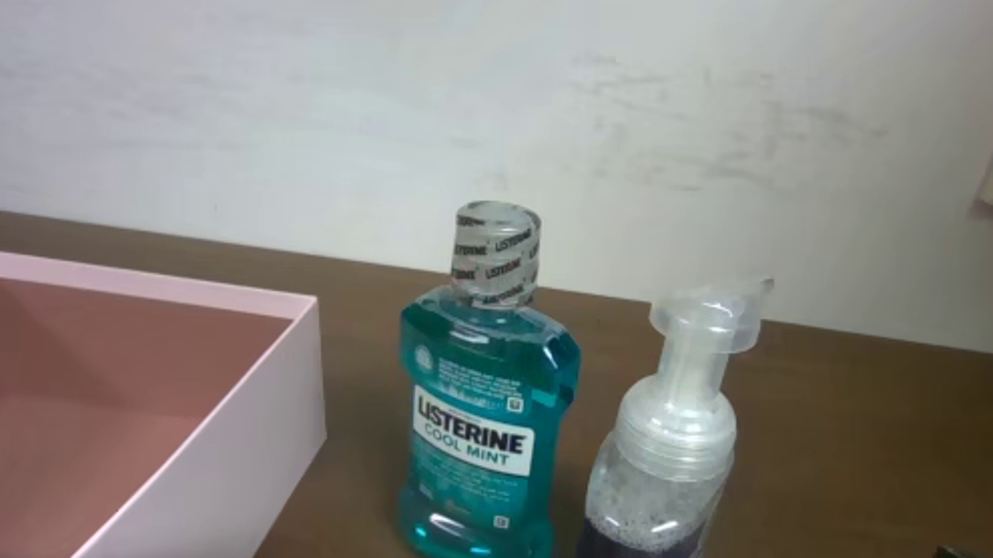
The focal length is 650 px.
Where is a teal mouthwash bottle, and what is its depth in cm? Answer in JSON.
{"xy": [490, 356], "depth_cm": 24.4}
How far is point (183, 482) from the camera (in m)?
0.231
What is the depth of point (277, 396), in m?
0.307
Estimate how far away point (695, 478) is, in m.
0.216
